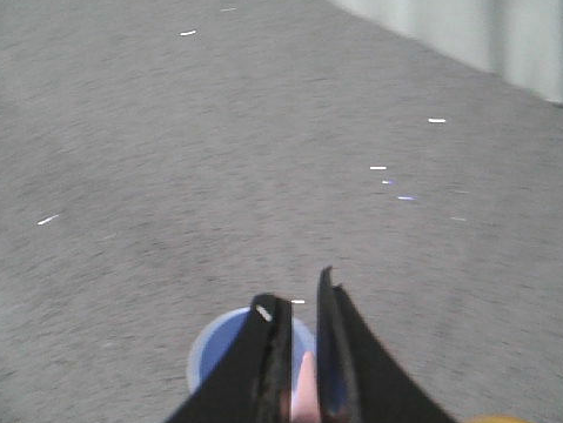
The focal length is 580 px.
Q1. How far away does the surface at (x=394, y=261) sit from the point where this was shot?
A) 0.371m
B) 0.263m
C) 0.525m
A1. C)

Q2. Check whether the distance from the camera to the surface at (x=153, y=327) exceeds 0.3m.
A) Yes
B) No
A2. A)

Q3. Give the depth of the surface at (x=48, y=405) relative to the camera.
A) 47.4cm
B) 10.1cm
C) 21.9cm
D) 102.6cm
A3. A)

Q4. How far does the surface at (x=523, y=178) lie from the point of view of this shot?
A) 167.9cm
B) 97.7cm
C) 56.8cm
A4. C)

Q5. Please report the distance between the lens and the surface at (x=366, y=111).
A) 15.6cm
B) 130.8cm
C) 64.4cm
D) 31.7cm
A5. C)

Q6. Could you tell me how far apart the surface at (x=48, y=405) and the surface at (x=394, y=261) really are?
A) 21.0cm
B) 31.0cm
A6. B)

